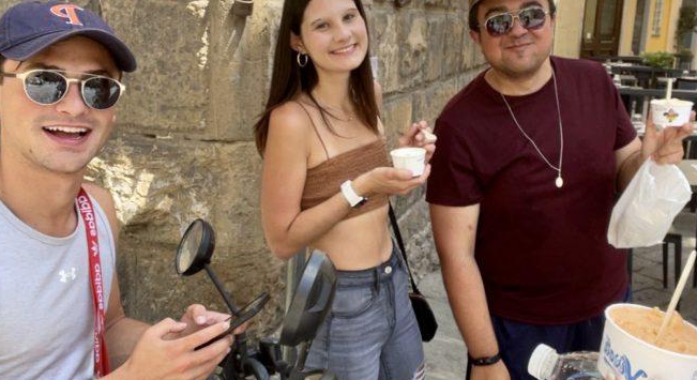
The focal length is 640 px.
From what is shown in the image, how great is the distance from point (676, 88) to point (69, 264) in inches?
349

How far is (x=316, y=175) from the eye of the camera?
7.04 ft

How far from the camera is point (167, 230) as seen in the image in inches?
97.9

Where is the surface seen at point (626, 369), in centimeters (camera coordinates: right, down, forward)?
(55, 36, 125)

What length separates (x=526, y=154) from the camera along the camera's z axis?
2139 mm

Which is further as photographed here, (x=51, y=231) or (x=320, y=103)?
(x=320, y=103)

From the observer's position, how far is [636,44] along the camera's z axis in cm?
1612

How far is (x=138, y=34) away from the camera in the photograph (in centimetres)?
233

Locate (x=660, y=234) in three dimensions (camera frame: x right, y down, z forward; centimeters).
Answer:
(104, 15, 207)

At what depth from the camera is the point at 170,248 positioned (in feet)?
8.24

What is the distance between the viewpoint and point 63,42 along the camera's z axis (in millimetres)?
1472

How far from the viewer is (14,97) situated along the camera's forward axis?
1446mm

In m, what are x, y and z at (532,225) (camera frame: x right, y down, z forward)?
(0.64, 0.12, 2.19)

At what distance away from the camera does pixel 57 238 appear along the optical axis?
1.52 metres

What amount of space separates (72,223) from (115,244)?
0.18m

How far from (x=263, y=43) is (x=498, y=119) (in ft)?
2.92

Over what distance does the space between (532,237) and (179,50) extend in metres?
1.40

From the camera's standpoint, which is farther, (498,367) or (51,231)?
(498,367)

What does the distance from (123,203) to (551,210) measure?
156 centimetres

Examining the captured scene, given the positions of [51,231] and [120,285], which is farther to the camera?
[120,285]

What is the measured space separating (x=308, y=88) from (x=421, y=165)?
0.53 m
